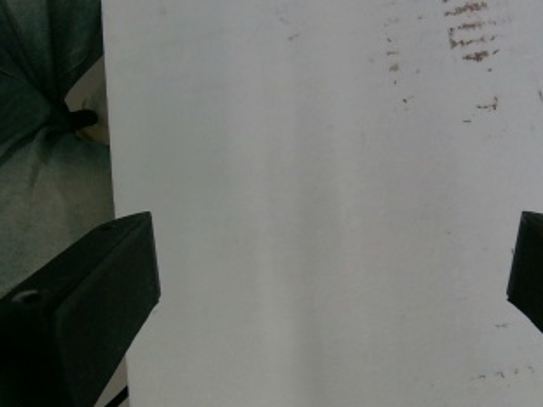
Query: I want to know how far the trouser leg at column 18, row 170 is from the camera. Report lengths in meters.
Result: Along the camera's viewing axis, the trouser leg at column 18, row 170 is 0.359m out.
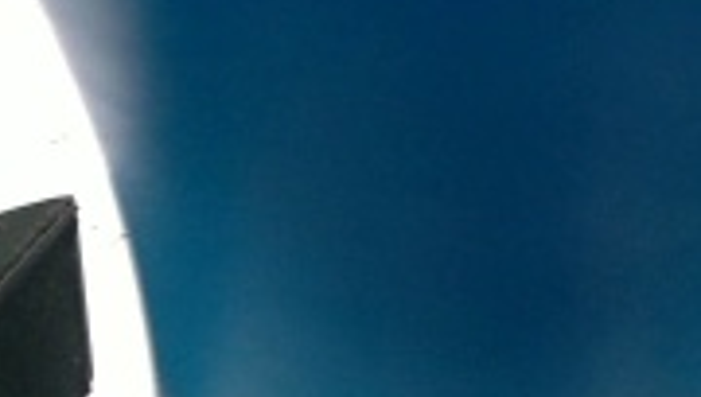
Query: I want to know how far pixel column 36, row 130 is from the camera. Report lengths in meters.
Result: Along the camera's viewing axis, pixel column 36, row 130 is 0.254m out.
